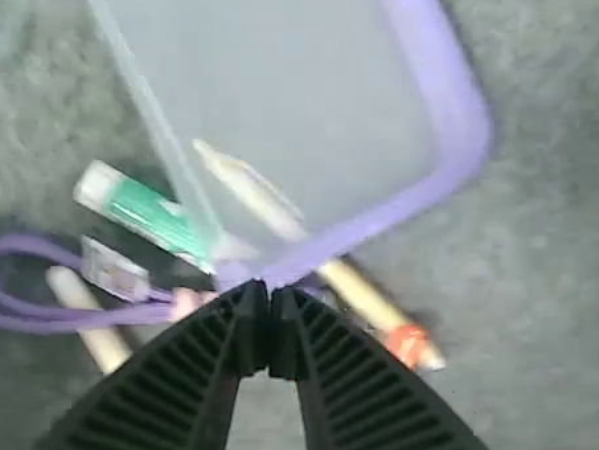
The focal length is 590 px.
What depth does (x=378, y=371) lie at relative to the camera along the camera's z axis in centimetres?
10.4

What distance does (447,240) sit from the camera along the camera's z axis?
263 millimetres

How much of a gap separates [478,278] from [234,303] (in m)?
0.17

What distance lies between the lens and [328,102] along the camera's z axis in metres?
0.26

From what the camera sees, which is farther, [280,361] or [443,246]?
[443,246]

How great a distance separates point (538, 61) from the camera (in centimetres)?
25.4

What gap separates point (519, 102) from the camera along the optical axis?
256mm

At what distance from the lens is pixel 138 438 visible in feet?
0.28

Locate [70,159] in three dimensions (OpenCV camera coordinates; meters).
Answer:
(-0.100, -0.029, 0.263)

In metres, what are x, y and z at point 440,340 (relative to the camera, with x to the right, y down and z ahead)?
(0.064, 0.052, 0.268)

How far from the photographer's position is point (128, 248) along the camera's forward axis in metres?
0.27

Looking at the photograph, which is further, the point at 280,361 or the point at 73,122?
the point at 73,122

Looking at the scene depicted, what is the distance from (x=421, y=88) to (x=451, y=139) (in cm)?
2.6

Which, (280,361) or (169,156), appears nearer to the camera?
(280,361)

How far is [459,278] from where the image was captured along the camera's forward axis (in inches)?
10.43

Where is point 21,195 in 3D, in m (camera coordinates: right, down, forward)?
(-0.121, -0.013, 0.266)

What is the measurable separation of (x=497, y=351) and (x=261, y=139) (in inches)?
5.59

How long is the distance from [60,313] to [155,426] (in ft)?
0.64

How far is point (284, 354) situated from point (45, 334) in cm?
19.0

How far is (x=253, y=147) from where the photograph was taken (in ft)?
0.85

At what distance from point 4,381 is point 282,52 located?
0.19 metres
